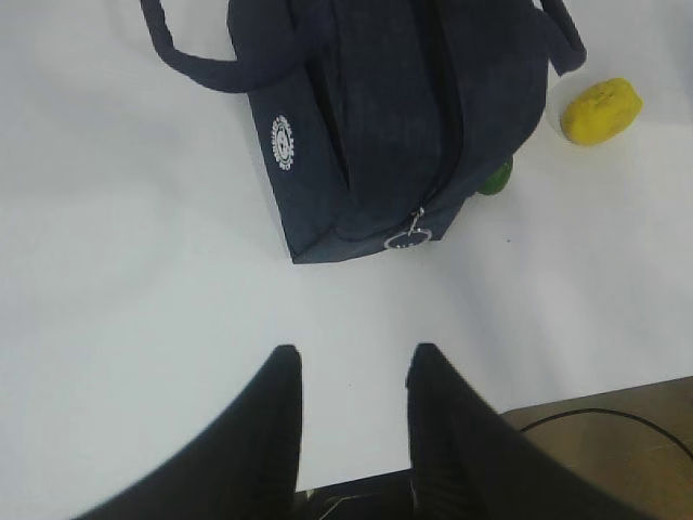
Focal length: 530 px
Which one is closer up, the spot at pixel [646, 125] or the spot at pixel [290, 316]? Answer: spot at pixel [290, 316]
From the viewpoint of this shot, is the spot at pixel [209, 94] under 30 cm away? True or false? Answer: False.
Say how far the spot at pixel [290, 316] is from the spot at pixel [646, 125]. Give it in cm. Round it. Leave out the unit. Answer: 38
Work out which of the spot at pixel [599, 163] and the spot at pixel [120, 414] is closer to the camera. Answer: spot at pixel [120, 414]
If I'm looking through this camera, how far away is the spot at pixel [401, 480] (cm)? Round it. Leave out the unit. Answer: 38
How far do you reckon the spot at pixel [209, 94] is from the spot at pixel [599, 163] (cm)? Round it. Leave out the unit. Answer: 35
